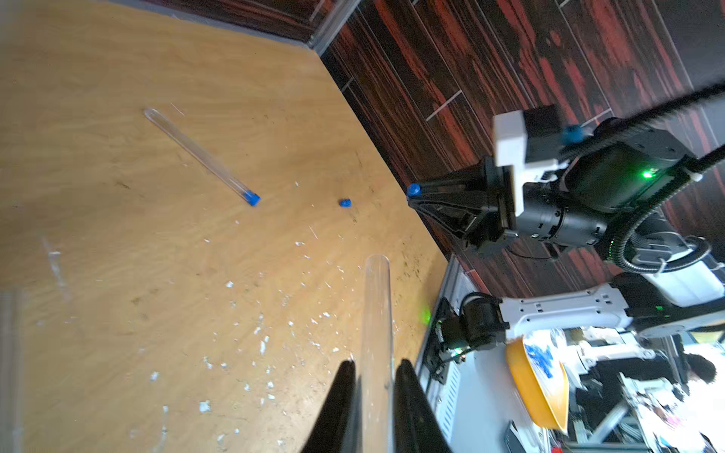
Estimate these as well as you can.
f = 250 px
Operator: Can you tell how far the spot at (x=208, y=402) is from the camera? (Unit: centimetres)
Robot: around 25 cm
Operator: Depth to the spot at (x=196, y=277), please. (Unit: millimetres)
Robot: around 286 mm
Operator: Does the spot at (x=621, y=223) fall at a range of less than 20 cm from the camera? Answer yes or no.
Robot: no
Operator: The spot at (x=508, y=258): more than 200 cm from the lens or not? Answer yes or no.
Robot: no
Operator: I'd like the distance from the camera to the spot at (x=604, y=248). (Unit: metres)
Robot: around 0.27 m
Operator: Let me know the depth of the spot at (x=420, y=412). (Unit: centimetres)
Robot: around 7 cm
